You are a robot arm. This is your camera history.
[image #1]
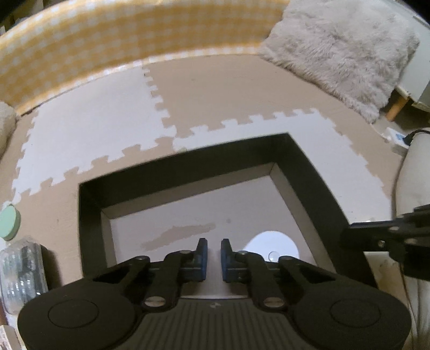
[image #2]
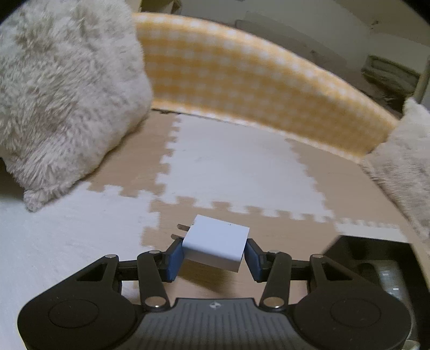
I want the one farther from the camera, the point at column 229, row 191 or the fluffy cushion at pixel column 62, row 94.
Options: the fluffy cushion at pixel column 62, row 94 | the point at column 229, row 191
the point at column 229, row 191
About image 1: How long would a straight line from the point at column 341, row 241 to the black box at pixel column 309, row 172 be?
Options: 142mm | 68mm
68mm
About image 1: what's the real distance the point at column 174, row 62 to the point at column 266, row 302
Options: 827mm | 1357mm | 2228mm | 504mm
504mm
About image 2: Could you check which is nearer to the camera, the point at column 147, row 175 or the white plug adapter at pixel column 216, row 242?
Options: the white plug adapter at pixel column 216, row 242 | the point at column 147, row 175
the white plug adapter at pixel column 216, row 242
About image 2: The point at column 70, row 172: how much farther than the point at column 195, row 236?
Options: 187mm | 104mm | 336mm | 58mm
58mm
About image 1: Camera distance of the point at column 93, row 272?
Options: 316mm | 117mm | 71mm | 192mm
117mm
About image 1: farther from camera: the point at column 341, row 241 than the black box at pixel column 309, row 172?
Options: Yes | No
No
